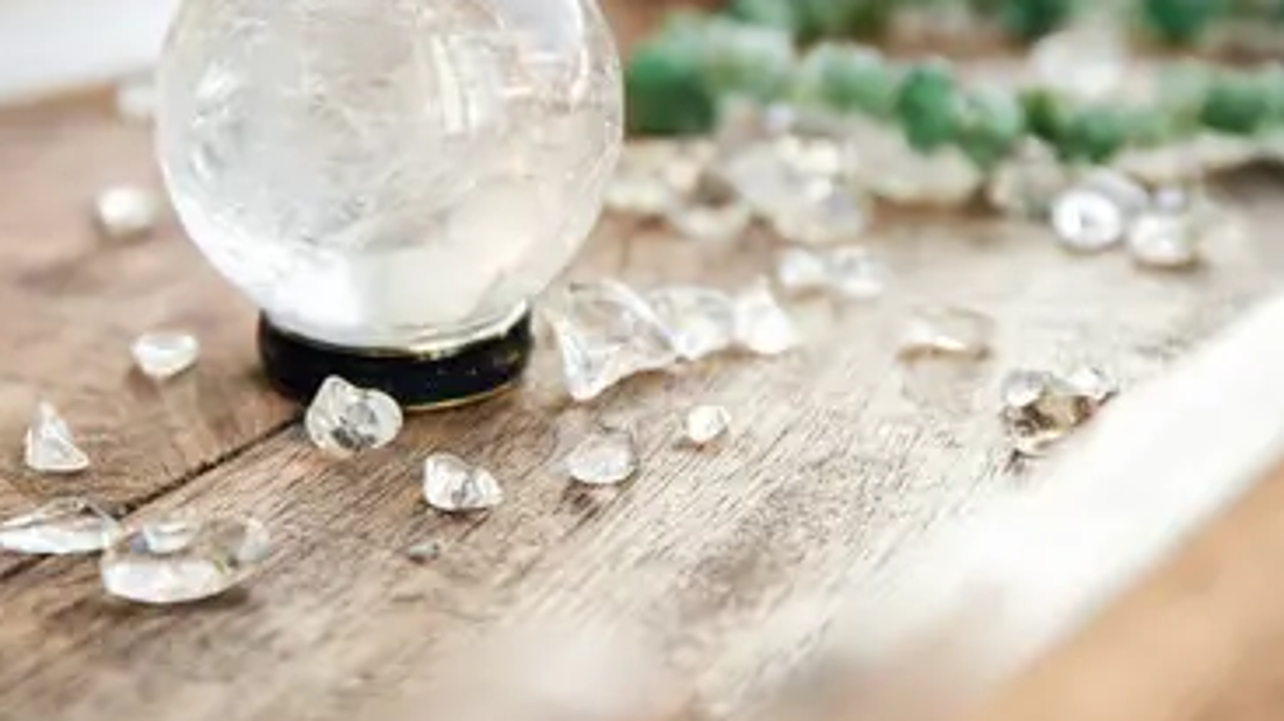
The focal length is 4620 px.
real distance the spot at <1012, 358> to the spot at <106, 372>:
10.6 cm
the scattered crystal chip located at <183, 558> depth value:
49.4 cm
the crystal sphere camera distance:
51.0 cm
the spot at <960, 306> distance from viewpoint:
54.9 cm
3D dist the scattered crystal chip located at <183, 558> to the crystal sphere located at <390, 113>:
5.5 cm
straight-line distance the spot at <491, 502> to the spot at <960, 306>:
7.3 cm
the spot at <106, 372> depth (from camera):
54.1 cm
